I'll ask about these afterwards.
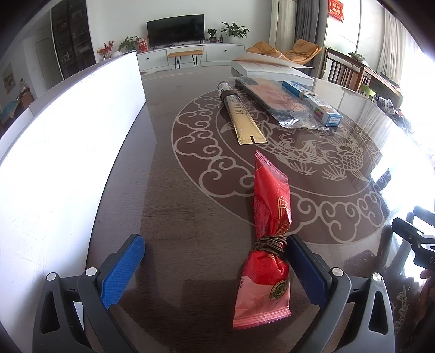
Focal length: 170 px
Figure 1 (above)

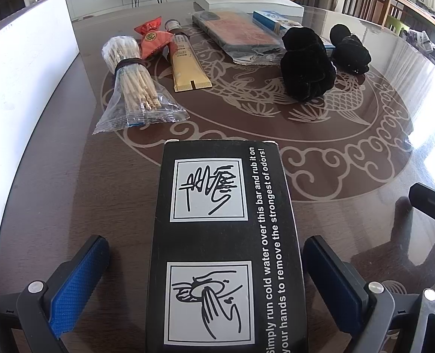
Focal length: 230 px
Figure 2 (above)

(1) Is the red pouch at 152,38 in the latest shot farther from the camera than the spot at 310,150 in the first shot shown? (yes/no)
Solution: yes
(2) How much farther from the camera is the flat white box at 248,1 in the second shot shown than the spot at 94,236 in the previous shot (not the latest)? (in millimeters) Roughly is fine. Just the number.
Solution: 232
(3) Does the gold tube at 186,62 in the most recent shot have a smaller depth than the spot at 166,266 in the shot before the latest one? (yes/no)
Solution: no
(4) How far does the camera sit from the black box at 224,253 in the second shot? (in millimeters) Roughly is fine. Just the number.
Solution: 83
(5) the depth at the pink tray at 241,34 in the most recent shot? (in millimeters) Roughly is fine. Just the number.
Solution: 250
